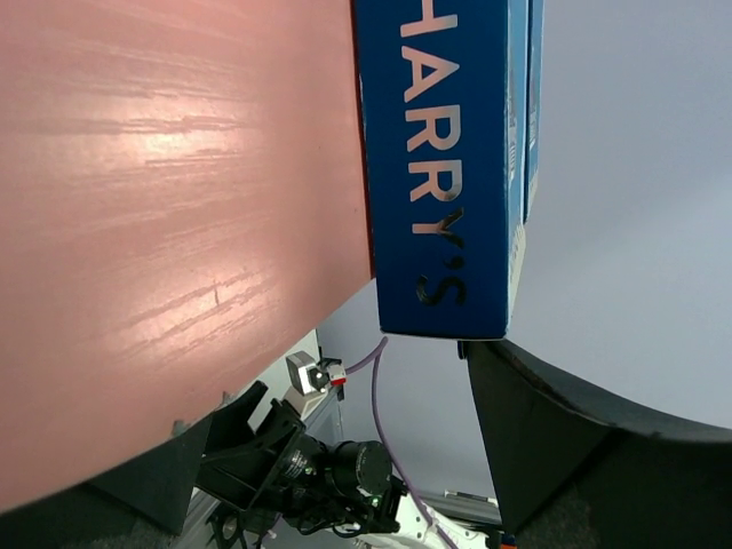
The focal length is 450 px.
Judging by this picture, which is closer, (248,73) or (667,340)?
(248,73)

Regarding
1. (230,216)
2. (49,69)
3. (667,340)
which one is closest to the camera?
(49,69)

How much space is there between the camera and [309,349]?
843 mm

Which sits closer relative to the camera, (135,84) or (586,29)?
(135,84)

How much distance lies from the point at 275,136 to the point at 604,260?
721 mm

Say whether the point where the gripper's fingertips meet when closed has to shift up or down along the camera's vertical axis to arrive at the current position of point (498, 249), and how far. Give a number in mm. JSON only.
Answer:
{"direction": "up", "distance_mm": 24}

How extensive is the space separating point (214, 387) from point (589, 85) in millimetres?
703

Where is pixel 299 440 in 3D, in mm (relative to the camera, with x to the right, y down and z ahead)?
(-70, 175, 488)

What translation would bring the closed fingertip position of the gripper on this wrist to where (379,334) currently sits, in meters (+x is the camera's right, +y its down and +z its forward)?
(0.036, 0.091, 0.739)

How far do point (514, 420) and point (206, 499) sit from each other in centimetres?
60.1

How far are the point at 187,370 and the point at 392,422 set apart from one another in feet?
3.062

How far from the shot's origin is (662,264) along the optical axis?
65.9 cm

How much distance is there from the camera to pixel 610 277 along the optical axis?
0.691 m

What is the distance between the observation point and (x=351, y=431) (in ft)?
3.246

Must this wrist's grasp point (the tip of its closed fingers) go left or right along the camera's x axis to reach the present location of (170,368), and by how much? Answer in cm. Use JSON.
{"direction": "left", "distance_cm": 2.0}

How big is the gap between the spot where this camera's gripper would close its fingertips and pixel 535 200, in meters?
0.622

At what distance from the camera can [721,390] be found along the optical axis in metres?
0.687

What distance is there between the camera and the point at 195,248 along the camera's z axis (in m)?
0.060

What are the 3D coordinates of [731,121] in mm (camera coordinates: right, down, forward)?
(476, -204, 575)

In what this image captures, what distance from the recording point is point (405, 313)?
117mm

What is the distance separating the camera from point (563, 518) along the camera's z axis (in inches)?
3.14

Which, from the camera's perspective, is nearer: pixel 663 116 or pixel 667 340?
pixel 663 116

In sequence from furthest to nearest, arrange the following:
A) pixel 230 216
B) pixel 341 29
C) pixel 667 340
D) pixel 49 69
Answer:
pixel 667 340
pixel 341 29
pixel 230 216
pixel 49 69

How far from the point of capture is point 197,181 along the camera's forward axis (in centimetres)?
6.0

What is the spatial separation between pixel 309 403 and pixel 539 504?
17.17 inches

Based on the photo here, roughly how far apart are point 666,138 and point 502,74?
65.6 cm

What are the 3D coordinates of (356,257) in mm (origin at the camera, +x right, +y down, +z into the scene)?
(-2, -5, 109)
